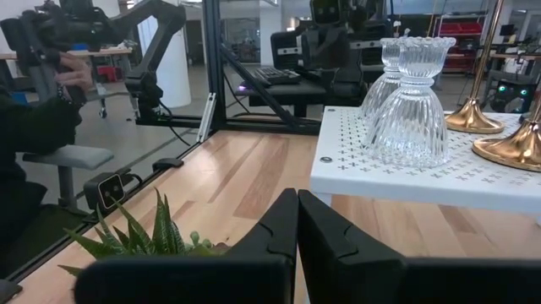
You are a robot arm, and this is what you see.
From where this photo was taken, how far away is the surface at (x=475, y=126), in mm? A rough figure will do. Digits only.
287
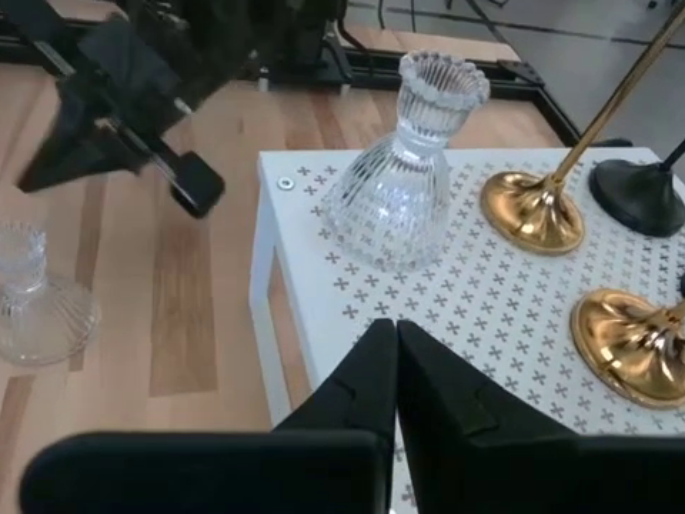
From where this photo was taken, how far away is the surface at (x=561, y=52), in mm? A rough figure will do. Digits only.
2969
